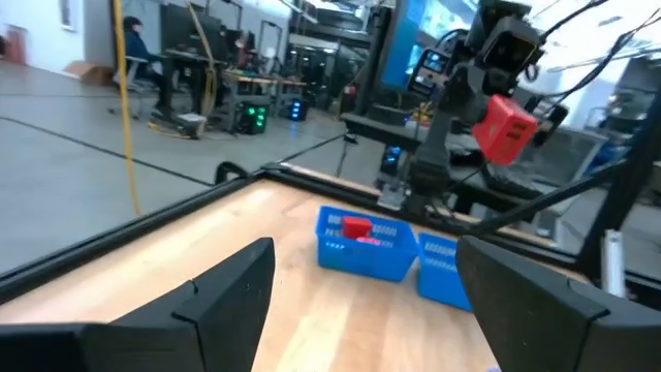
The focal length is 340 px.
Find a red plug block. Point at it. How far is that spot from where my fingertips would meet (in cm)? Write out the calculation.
Where the fingertips would meet: at (364, 248), depth ≈ 11.0 cm
Red plug block: at (356, 225), depth ≈ 51.9 cm
Forward = object depth - fingertip depth = 51.9 - 11.0 = 40.9 cm
Right of the fingertips ≈ 2.6 cm
Down from the fingertips ≈ 3.7 cm
Total distance = √(forward² + right² + down²) = √(40.9² + 2.6² + 3.7²) = 41.1 cm
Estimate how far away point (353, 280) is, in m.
0.472
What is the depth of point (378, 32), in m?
1.092
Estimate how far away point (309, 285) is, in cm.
43.9
